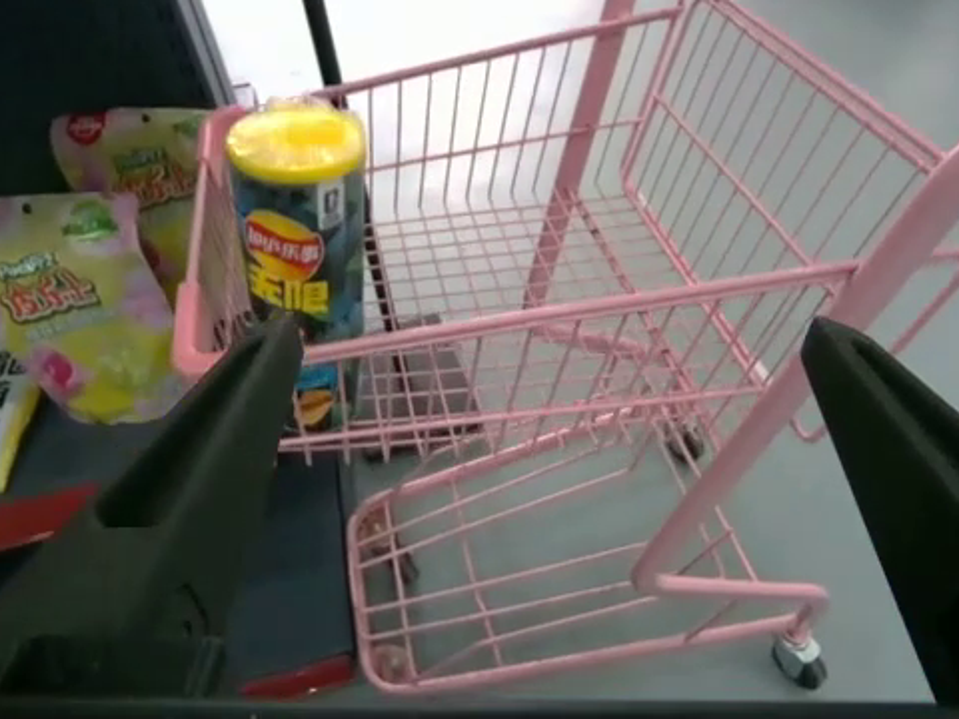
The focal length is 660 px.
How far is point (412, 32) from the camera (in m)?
2.26
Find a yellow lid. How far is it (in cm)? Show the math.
Position in the image: (294, 142)
Edges: (226, 143), (364, 143)
Span in the image = 364 - 226 = 138 px
Real span ≈ 6.5 cm
Depth = focal length * real span / span in the image = 660 * 6.5 / 138 = 31.1 cm
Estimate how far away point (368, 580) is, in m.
0.93
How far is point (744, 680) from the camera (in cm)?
91.4
